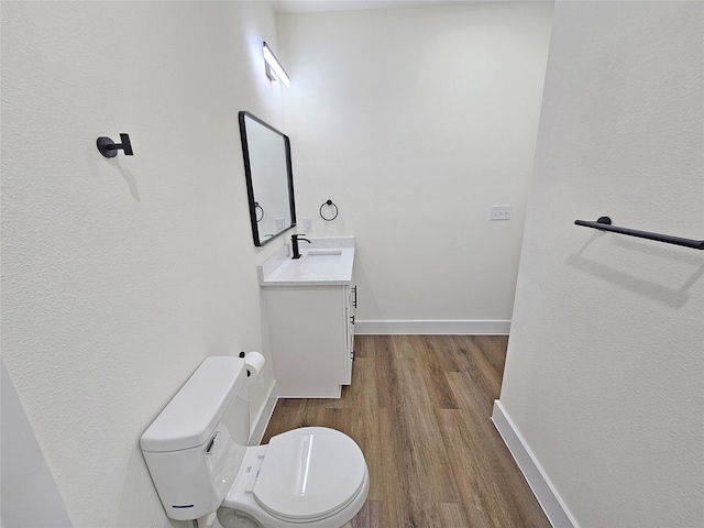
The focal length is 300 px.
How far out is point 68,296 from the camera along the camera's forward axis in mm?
585

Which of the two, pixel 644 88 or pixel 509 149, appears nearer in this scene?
pixel 644 88

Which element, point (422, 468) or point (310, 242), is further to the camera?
point (310, 242)

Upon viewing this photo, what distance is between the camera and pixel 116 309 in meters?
0.70

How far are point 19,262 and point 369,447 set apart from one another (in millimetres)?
1658

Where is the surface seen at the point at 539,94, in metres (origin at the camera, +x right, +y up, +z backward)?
(1.40, 1.27, -2.22)

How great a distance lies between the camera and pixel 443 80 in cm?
222

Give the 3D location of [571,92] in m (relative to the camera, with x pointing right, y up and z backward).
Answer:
(0.82, 0.64, -1.11)

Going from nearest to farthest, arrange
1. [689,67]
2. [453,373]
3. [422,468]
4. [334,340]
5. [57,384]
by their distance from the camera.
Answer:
[57,384], [689,67], [422,468], [334,340], [453,373]

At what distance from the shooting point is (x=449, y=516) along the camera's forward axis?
1302 mm

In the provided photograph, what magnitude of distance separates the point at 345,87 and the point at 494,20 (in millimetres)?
1140

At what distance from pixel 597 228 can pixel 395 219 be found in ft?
5.41

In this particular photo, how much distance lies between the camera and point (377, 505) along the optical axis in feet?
4.43

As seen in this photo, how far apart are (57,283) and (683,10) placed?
5.01ft

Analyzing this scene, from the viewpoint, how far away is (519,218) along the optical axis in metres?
2.46

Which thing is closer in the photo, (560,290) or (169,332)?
(169,332)

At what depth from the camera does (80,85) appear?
2.04ft

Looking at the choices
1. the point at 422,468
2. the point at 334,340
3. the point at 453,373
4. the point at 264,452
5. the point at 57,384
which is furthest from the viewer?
the point at 453,373

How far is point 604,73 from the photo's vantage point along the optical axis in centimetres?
96

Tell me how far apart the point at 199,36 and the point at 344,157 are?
1378 mm

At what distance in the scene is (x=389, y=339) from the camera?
275cm

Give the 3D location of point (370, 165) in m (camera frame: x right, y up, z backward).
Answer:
(0.15, 0.80, -2.41)

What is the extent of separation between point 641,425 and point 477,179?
1922 mm
